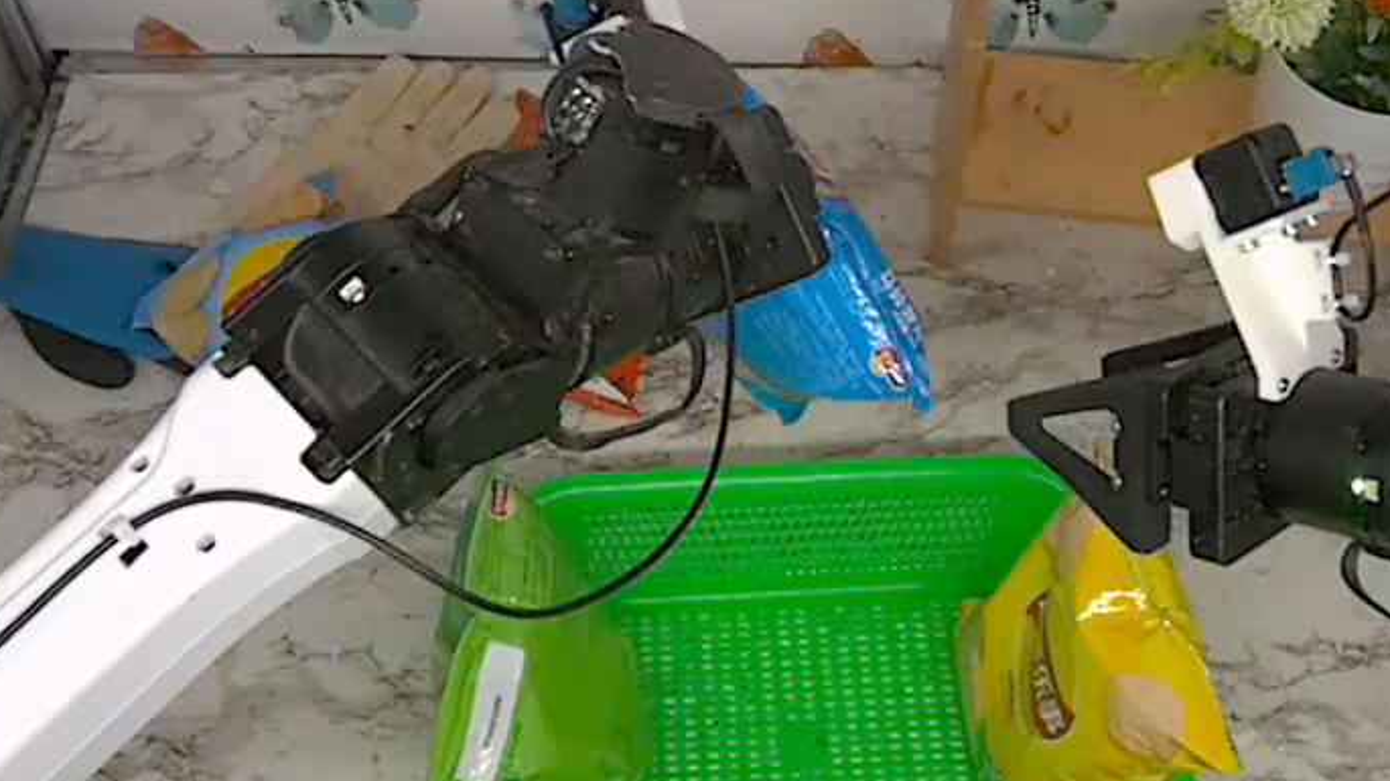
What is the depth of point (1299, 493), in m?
0.531
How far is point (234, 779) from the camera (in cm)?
87.7
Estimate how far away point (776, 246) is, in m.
0.579
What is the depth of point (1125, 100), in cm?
109.2
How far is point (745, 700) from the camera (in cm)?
90.0
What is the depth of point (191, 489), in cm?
43.3
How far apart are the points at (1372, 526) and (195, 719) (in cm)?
67.3
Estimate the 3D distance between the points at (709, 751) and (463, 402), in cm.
51.5
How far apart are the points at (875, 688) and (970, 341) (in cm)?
27.6
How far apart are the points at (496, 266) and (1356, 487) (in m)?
0.296
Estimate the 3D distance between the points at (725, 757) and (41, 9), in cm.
79.9
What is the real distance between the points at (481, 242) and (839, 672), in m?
0.522
